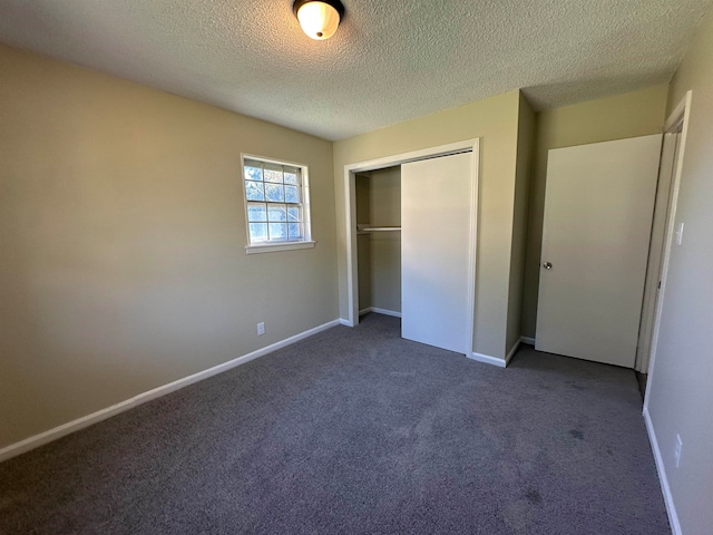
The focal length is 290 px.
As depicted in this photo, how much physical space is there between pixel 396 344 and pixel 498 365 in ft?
3.51

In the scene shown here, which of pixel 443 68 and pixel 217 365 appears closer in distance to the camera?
pixel 443 68

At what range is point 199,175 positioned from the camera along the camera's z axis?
2523 millimetres

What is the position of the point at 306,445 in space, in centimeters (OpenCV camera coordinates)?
(-31, 113, 183)

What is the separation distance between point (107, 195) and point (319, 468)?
2312 millimetres

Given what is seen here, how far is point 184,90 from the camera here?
2271 millimetres

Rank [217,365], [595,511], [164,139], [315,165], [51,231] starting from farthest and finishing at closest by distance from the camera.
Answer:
[315,165] > [217,365] > [164,139] > [51,231] > [595,511]

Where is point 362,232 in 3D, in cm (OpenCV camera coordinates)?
(9, -52, 428)

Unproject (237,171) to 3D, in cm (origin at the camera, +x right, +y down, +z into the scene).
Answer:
(-114, -93, 278)

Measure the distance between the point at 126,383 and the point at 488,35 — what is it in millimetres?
3417

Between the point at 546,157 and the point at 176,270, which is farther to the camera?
the point at 546,157

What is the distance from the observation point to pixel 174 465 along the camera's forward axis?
169cm

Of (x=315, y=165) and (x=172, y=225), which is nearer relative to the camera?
(x=172, y=225)

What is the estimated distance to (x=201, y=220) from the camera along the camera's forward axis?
8.39 feet

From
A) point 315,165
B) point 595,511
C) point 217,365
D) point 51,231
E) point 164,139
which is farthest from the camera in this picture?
point 315,165

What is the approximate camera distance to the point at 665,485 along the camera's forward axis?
56.2 inches

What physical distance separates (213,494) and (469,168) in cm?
304

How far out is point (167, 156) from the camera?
232cm

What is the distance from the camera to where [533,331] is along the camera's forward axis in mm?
3225

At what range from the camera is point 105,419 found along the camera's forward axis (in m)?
2.11

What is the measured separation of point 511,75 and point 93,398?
152 inches

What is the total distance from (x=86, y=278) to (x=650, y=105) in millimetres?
4647

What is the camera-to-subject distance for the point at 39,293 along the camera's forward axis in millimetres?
1830
